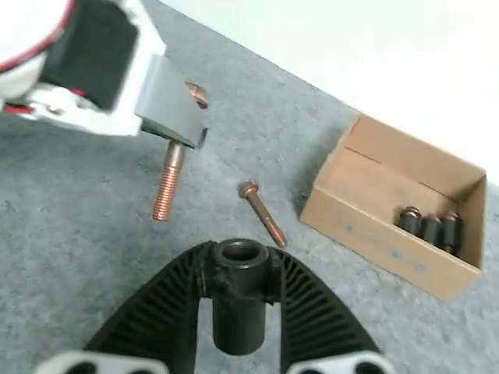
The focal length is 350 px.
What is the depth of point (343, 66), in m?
0.502
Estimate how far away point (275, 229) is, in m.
0.328
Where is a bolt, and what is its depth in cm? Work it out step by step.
Location: (248, 190)
Edges: (243, 183), (286, 241)
Span in pixels = sqrt((286 - 243)**2 + (241 - 183)**2) = 72 px
Physical span ~ 7.1 cm
Depth = focal length * physical span / span in pixels = 350 * 7.1 / 72 = 34.5 cm
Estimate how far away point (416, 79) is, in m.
0.454
